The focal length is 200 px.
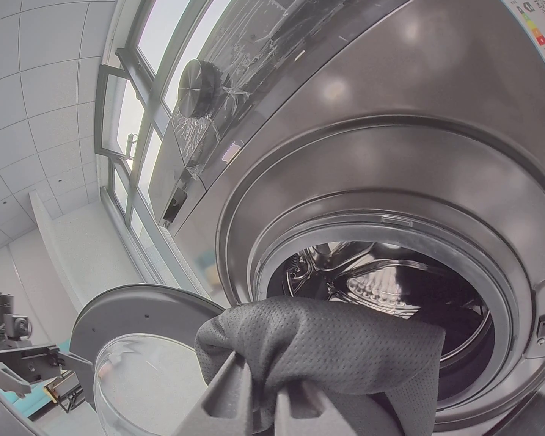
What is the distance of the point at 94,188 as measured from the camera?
104.68 inches

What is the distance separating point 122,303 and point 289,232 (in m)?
0.307

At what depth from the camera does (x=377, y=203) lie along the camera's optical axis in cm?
13.6

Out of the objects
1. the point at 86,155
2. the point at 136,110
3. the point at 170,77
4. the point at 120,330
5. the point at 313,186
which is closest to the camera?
the point at 313,186

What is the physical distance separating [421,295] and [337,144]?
49.0 cm

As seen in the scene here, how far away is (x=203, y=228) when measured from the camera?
0.272m

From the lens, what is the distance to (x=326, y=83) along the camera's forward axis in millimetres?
113

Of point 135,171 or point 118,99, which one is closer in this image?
point 118,99

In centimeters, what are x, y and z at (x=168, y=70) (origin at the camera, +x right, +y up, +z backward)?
(-74.1, 111.8, -116.3)

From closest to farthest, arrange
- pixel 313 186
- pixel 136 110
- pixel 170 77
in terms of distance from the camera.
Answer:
1. pixel 313 186
2. pixel 170 77
3. pixel 136 110

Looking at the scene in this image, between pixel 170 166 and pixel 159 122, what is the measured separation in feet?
5.060

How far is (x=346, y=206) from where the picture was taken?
0.152 metres

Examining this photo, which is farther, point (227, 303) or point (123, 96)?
point (123, 96)

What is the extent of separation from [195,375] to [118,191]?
3.559m

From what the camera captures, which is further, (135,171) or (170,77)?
(135,171)

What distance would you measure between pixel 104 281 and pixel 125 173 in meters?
1.795

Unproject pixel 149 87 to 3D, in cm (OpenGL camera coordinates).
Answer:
(-102.2, 115.8, -134.2)

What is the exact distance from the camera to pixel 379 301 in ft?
1.615

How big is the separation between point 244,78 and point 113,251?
146.64 inches

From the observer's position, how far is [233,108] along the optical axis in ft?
0.515

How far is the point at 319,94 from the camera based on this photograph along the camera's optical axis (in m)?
0.119

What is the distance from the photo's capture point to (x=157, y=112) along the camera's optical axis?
1.368m

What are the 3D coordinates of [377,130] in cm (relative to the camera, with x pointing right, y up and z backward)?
(6.8, 5.7, -11.6)
